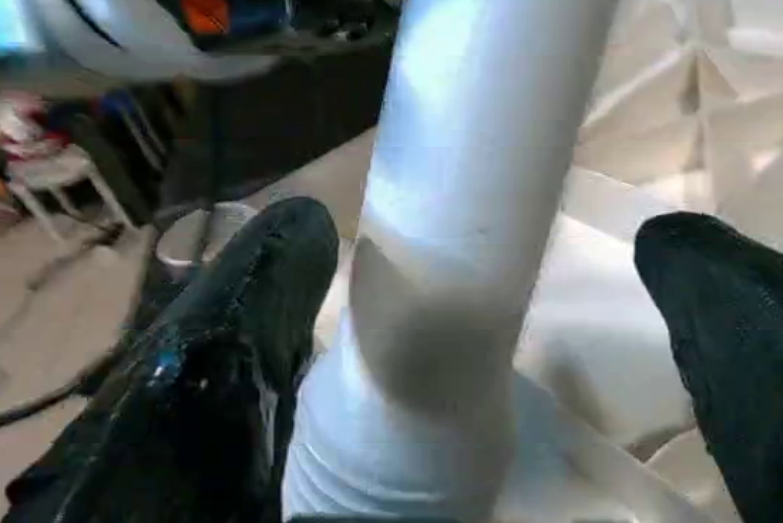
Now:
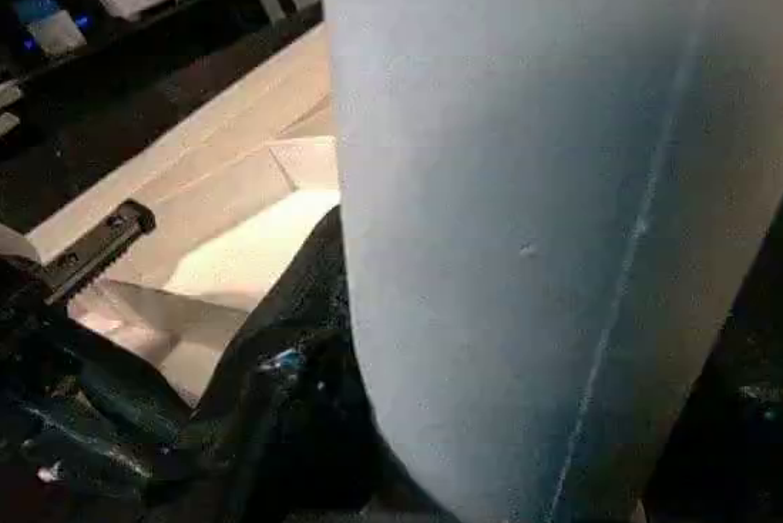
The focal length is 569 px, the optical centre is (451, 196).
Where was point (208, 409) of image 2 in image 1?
on the gripper
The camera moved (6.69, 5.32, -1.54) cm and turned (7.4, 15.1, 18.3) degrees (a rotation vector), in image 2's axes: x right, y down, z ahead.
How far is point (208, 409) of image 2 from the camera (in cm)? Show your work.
In image 1: it moves with the camera, so can't triangulate
Depth by eye ≈ 6.5 cm
